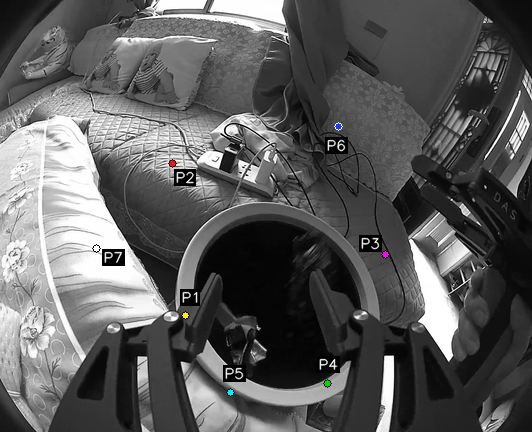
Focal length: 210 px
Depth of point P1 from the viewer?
roughly 8.1 cm
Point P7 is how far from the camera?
roughly 16.3 cm
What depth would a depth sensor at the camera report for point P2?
roughly 44.3 cm
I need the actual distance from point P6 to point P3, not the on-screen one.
roughly 55.0 cm
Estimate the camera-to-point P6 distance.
roughly 74.9 cm
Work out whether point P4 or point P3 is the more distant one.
point P3
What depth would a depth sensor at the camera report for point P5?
roughly 14.7 cm
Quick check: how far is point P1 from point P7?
roughly 16.9 cm
